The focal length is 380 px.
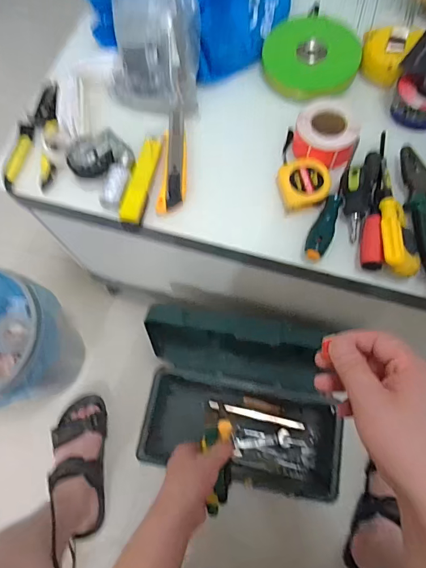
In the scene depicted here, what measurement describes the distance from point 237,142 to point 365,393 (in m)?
0.36

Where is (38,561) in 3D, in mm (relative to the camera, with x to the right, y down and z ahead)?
(-226, 358, 487)

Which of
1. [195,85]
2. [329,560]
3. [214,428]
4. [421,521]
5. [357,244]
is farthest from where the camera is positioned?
[329,560]

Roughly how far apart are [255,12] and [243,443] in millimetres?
741

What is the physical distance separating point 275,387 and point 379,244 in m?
0.39

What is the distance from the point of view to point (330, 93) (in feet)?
1.71

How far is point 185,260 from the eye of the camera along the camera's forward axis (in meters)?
0.62

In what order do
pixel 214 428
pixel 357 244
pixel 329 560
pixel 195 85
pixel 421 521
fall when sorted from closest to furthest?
pixel 421 521 < pixel 357 244 < pixel 195 85 < pixel 214 428 < pixel 329 560

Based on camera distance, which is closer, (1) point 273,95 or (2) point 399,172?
(2) point 399,172

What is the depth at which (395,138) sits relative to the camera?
18.28 inches

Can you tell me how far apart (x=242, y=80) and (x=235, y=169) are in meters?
0.14

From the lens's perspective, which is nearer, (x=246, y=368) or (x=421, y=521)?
(x=421, y=521)

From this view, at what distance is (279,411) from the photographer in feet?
2.60

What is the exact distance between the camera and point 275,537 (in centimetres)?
72.4

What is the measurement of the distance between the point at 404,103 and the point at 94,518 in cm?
85.3

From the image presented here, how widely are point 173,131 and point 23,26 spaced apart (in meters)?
1.17

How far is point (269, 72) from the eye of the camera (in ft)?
1.70

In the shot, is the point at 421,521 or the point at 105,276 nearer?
the point at 421,521

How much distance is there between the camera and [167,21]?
441mm

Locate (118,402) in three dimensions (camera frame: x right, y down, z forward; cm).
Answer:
(-21.5, 26.7, 85.3)

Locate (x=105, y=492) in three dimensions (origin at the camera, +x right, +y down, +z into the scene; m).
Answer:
(-0.220, 0.427, 0.774)

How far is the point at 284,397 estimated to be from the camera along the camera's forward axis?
27.75 inches

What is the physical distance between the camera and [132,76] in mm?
474
